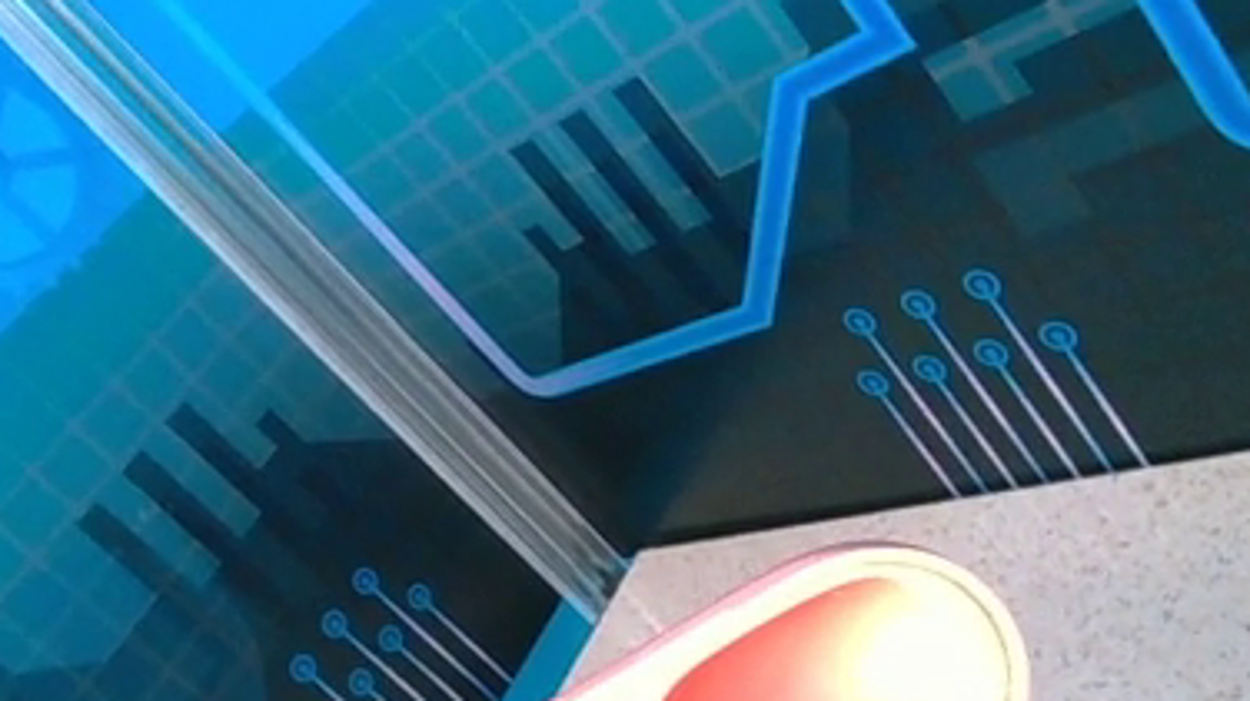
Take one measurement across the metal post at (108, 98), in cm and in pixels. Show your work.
Real size ≈ 5.2 cm
Endpoints: (86, 120), (145, 62)
Size in pixels = √((145 - 86)² + (120 - 62)²) = 83 px
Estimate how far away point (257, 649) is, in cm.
82.9
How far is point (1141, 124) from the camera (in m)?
0.518
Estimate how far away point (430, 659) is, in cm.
90.3
